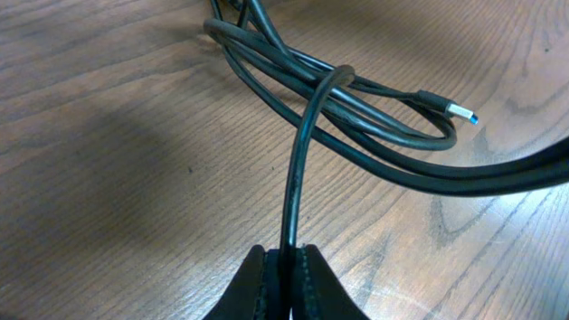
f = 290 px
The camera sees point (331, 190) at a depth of 8.5 inches.
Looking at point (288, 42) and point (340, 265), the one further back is point (288, 42).
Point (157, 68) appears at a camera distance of 7.9 inches.
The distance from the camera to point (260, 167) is 8.0 inches.
